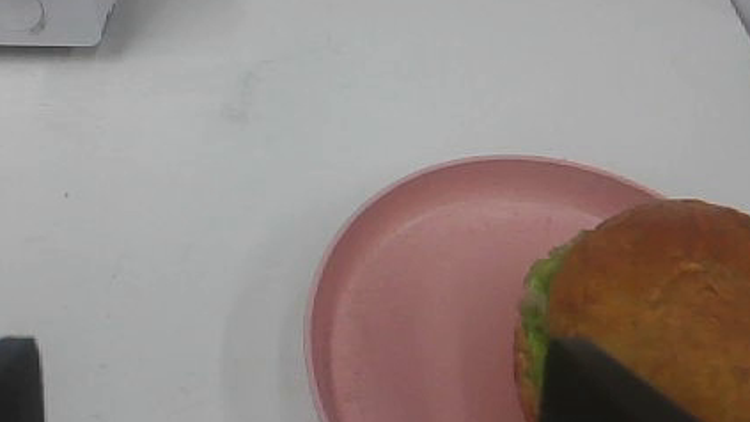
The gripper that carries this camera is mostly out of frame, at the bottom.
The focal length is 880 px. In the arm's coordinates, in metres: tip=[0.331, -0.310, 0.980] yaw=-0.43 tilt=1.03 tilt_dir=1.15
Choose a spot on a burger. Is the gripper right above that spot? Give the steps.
Burger: at (694, 311)
Where the gripper would land: below the picture
Offset right in the picture: about 0.139 m
Offset up in the picture: about 0.100 m
Picture right, in the arm's axes = (cos(yaw), sin(yaw)) = (cos(-0.43), sin(-0.43)) = (0.909, -0.417)
Picture up, in the arm's axes = (-sin(yaw), cos(yaw)) = (0.417, 0.909)
Move = offset right * picture right + offset up * picture up = 0.139 * (0.909, -0.417) + 0.100 * (0.417, 0.909) = (0.168, 0.033) m
Goal = tip + move = (0.331, -0.310) + (0.168, 0.033) = (0.499, -0.277) m
Distance to move = sqrt(0.168^2 + 0.033^2) = 0.171 m
Lined up (within 0.02 m)? 0.171 >= 0.02, so no
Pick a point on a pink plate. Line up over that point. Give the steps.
Pink plate: at (428, 344)
Where the gripper would land: below the picture
Offset right in the picture: about 0.064 m
Offset up in the picture: about 0.135 m
Picture right, in the arm's axes = (cos(yaw), sin(yaw)) = (cos(-0.43), sin(-0.43)) = (0.909, -0.417)
Picture up, in the arm's axes = (-sin(yaw), cos(yaw)) = (0.417, 0.909)
Move = offset right * picture right + offset up * picture up = 0.064 * (0.909, -0.417) + 0.135 * (0.417, 0.909) = (0.114, 0.096) m
Goal = tip + move = (0.331, -0.310) + (0.114, 0.096) = (0.445, -0.214) m
Distance to move = sqrt(0.114^2 + 0.096^2) = 0.149 m
Lined up before the move (within 0.02 m)? 0.149 >= 0.02, so no
